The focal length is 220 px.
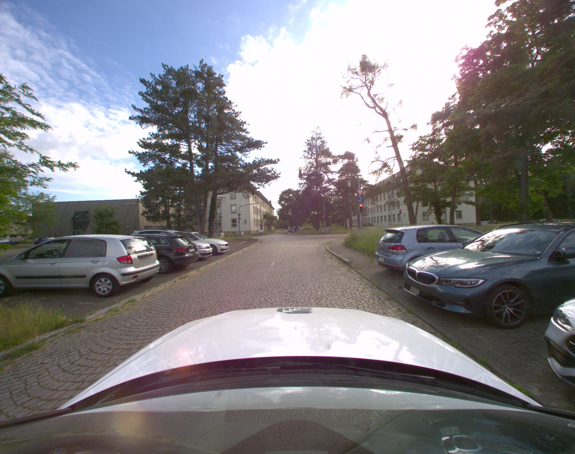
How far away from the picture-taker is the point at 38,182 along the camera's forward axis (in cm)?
830

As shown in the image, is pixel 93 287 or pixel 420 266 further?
pixel 93 287

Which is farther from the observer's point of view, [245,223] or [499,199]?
[245,223]

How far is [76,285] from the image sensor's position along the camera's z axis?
527cm

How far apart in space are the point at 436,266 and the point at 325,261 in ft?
18.9

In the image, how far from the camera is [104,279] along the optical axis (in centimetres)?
526

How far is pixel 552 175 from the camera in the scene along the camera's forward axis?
16.7m

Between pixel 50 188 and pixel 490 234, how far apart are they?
1463cm

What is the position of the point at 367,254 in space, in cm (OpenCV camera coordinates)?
(355, 131, 1002)

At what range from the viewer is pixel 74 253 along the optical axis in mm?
5329

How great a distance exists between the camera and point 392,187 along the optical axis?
2172 centimetres

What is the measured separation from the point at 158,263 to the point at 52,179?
23.5ft

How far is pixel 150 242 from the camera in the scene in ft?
21.5

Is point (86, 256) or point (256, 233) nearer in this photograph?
point (86, 256)

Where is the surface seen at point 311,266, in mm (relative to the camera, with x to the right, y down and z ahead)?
(771, 1560, 8303)

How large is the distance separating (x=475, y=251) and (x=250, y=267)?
22.4ft

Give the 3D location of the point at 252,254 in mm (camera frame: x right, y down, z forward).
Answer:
(-2359, 1705, 12977)

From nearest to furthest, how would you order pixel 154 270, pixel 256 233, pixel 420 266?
1. pixel 420 266
2. pixel 154 270
3. pixel 256 233

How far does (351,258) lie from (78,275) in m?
8.86

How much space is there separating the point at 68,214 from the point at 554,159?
3370 inches

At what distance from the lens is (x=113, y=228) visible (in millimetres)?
41629

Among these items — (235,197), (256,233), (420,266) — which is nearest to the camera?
(420,266)

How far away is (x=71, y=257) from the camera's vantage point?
5270 mm
